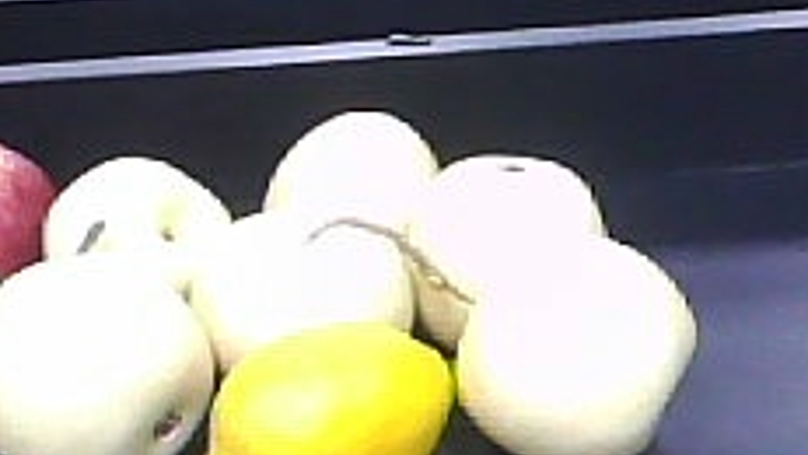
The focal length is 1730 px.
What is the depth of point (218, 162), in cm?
83.8
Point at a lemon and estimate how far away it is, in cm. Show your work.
Location: (334, 411)
Endpoints: (211, 421), (445, 421)
Apparent size = 445 - 211 = 234 px
Actual size ≈ 8.1 cm
Distance = focal length · actual size / apparent size = 1730 · 8.1 / 234 = 59.9 cm
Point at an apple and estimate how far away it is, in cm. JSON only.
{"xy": [85, 351], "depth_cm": 59.8}
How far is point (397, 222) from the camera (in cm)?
68.2
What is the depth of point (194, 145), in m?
0.833
